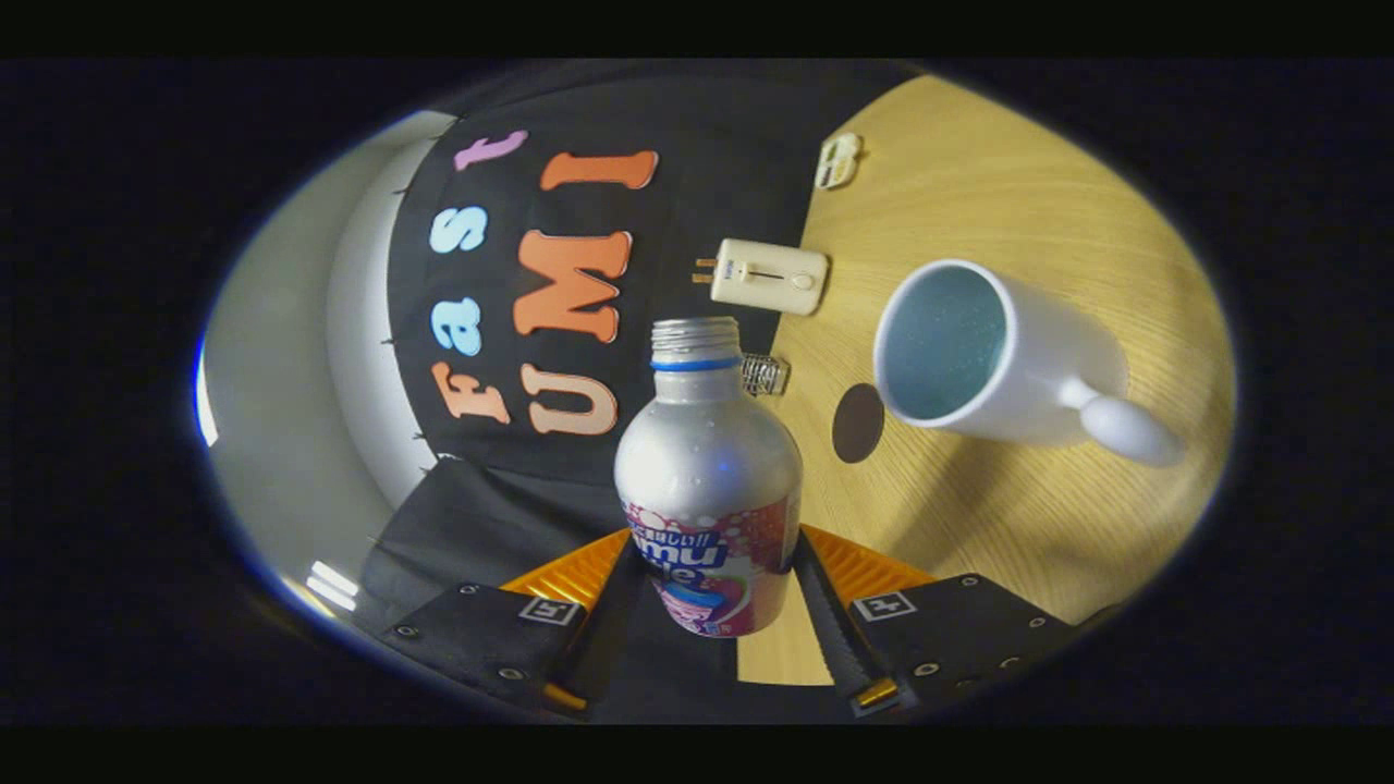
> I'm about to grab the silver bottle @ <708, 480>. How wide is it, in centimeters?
About 6.0 cm, judging by the image.
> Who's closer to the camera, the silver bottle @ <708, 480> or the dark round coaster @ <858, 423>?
Going with the silver bottle.
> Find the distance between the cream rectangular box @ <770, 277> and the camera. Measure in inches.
Close to 18.5 in.
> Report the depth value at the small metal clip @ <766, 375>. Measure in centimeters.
Somewhere near 64.2 cm.
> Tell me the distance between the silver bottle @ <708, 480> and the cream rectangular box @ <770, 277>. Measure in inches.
Best guess: 17.6 in.
